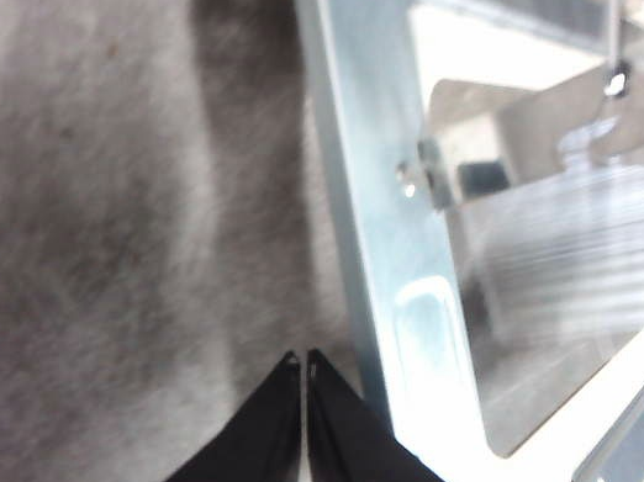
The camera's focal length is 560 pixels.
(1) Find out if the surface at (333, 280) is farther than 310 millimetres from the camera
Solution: nope
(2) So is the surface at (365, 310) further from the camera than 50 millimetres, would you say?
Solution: yep
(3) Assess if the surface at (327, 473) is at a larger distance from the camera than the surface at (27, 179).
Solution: nope
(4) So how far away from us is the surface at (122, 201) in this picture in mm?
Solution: 121 millimetres
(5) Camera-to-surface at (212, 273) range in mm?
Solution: 133 millimetres
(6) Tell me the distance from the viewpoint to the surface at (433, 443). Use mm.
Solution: 115 millimetres
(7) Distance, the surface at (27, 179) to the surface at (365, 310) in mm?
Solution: 72 millimetres
